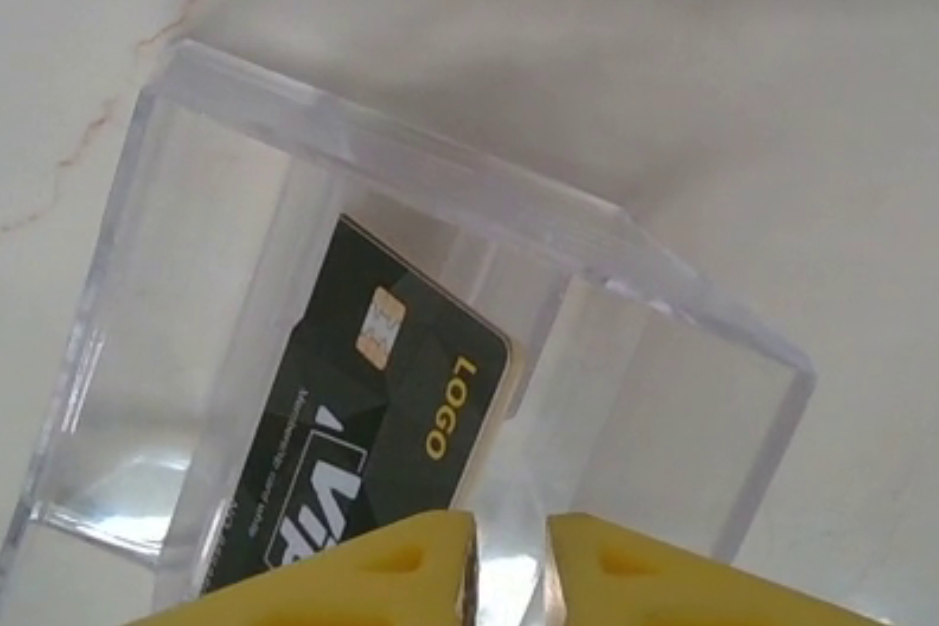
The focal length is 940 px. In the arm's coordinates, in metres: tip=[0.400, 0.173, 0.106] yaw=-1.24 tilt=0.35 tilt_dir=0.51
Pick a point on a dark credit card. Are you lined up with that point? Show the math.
Dark credit card: pixel (390, 375)
Spot straight below the gripper: (539, 346)
Offset right in the picture ≈ -0.022 m
Offset up in the picture ≈ 0.004 m
Picture right, in the arm's axes = (cos(yaw), sin(yaw)) = (cos(-1.24), sin(-1.24)) = (0.325, -0.946)
Picture up, in the arm's axes = (-sin(yaw), cos(yaw)) = (0.946, 0.325)
Move = offset right × picture right + offset up × picture up = -0.022 × (0.325, -0.946) + 0.004 × (0.946, 0.325) = (-0.003, 0.022) m
New position = tip + move = (0.400, 0.173) + (-0.003, 0.022) = (0.397, 0.195) m
Length of the move = √((-0.003)² + 0.022²) = 0.022 m
Lined up (within 0.02 m)? 0.022 ≥ 0.02, so no
